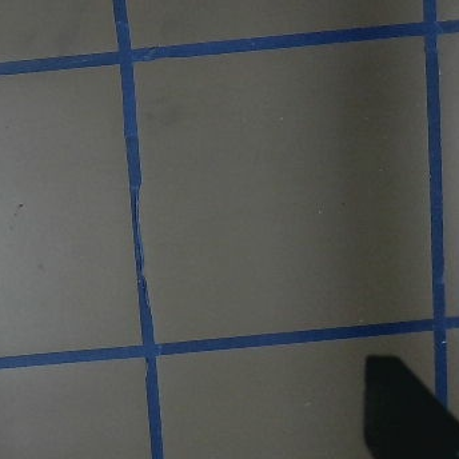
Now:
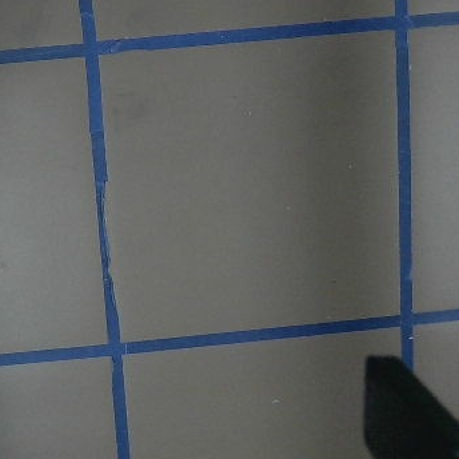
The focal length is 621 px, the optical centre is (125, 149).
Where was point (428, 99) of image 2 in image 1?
out of view
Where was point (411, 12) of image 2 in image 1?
[440, 18]
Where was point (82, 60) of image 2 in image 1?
[116, 68]
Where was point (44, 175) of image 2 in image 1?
[80, 179]
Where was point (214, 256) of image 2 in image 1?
[246, 259]
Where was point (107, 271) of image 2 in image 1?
[141, 273]
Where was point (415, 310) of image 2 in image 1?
[448, 314]
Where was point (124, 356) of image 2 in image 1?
[158, 358]
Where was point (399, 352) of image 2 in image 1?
[430, 355]
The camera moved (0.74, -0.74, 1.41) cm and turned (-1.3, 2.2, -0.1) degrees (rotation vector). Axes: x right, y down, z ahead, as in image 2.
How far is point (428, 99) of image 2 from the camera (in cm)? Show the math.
Same point in image 1: out of view, so can't triangulate
Estimated depth ~ 48.4 cm
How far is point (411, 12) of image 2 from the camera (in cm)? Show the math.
Same point in image 1: (440, 18)
Lens distortion: small
With the camera's turn undone = (440, 18) rotated by (1.3, -2.2, 0.1) degrees = (412, 6)
Disparity in y = 6 - 12 = -6 px, too small to triangulate
Estimated depth ~ 47.5 cm
